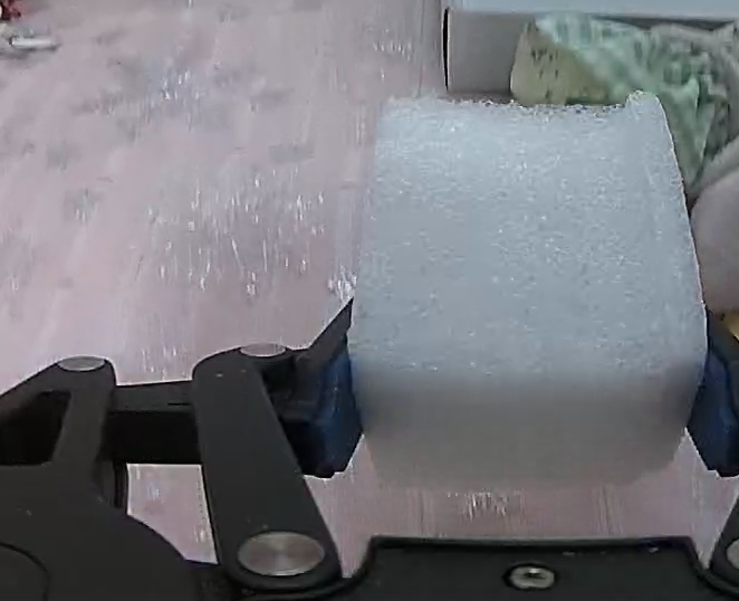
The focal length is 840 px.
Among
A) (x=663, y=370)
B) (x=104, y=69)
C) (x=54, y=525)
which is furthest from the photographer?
(x=104, y=69)

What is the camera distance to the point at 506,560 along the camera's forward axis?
0.218ft

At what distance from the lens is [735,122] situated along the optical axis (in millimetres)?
227

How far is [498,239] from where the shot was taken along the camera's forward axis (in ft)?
0.417

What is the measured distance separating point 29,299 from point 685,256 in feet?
0.657

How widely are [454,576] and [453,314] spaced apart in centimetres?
6.0

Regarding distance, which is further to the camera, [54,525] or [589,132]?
[589,132]

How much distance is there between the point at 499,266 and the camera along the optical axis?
0.408 feet

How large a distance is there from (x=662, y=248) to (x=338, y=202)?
0.162m

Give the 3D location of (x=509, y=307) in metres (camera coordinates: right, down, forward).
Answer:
(0.020, 0.001, 0.120)

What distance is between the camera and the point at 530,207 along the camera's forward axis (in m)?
0.130

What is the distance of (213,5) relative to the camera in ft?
1.229

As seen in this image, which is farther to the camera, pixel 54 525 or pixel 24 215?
pixel 24 215

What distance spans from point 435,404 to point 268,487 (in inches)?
1.83

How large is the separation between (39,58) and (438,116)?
27.4 cm

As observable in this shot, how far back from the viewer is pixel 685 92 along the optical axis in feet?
0.712

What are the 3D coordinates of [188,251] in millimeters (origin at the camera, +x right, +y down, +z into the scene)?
(-58, -14, 261)

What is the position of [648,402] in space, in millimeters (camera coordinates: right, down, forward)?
(40, 16, 117)

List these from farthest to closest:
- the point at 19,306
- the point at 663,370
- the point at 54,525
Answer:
the point at 19,306
the point at 663,370
the point at 54,525

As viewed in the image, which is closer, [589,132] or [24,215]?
[589,132]

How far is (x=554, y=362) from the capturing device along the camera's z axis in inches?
4.54

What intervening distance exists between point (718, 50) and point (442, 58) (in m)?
0.127

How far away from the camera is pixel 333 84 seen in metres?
0.322
